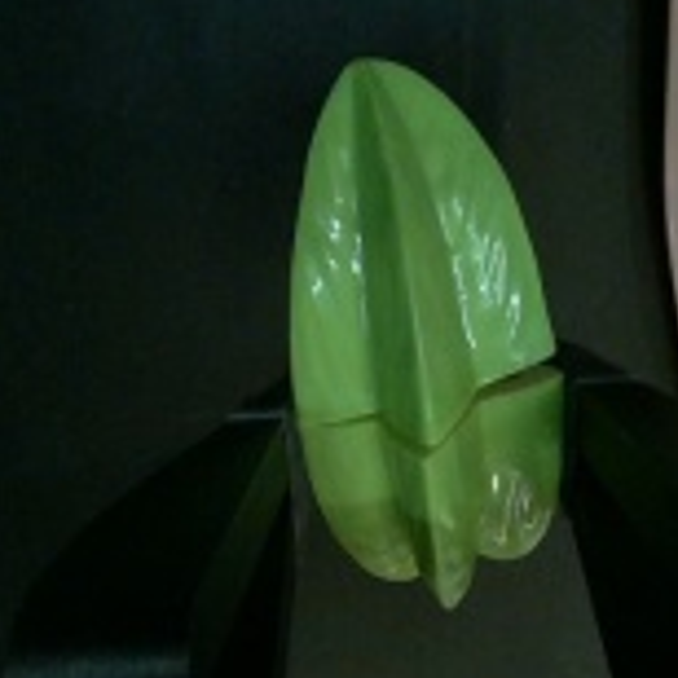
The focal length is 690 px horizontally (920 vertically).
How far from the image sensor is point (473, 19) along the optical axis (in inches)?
5.69

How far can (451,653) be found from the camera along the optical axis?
0.728ft

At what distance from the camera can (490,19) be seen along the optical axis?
0.473 ft

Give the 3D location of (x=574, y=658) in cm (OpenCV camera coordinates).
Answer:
(7.5, 7.6, 21.8)

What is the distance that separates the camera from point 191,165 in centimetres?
16.4

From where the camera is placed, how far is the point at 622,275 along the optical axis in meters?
0.165

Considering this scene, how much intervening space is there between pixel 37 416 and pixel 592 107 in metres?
0.155

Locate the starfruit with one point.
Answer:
[416,301]

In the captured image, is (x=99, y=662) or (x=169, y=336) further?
(x=169, y=336)

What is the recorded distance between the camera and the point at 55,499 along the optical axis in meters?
0.207

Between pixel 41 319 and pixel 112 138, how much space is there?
44mm

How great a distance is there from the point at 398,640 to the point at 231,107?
5.33 inches

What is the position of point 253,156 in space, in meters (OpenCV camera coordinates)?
(-0.020, -0.032, 0.161)

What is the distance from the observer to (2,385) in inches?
7.58

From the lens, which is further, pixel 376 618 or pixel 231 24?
pixel 376 618

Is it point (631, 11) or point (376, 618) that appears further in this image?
point (376, 618)

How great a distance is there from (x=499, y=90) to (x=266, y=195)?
0.057 metres

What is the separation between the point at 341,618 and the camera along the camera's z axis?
22.0 centimetres
